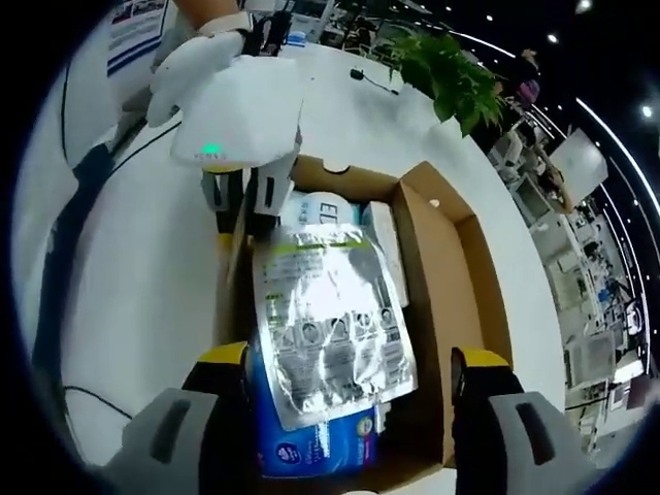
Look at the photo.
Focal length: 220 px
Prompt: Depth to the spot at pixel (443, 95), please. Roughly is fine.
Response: 377 mm

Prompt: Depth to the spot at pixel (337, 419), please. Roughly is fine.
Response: 122 mm

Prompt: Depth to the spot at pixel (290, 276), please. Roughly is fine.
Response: 161 mm

